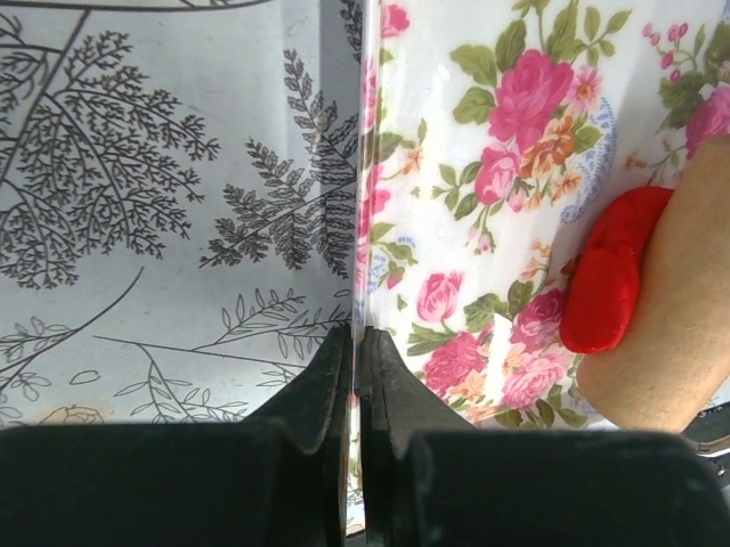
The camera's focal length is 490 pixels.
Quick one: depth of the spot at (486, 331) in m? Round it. 0.17
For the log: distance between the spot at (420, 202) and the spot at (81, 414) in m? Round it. 0.11
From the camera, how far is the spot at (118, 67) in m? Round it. 0.09
